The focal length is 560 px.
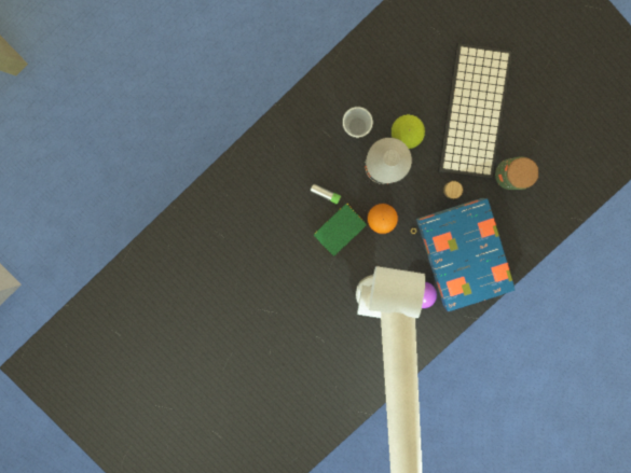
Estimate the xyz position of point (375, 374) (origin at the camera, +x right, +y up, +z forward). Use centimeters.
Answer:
(14.8, -33.9, 136.5)

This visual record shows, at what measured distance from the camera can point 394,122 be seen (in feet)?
4.303

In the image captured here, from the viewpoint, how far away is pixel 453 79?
1280mm

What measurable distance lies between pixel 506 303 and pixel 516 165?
3.408 feet

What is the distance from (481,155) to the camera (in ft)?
4.221

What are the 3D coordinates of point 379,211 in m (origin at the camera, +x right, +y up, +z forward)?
(0.146, 0.057, 1.272)

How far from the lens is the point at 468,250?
1258mm

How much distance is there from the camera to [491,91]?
1273mm

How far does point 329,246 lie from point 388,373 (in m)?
0.516

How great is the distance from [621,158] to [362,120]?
62.5cm

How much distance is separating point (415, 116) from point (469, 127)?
0.134 meters

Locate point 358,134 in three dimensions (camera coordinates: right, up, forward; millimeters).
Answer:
(102, 243, 1316)

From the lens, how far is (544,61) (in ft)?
4.182

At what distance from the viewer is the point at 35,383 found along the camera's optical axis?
1.426 metres

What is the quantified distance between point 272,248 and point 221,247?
0.400ft

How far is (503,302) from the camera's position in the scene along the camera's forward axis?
209.9 centimetres

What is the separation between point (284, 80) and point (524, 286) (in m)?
1.199

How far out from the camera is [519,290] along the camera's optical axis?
2091mm
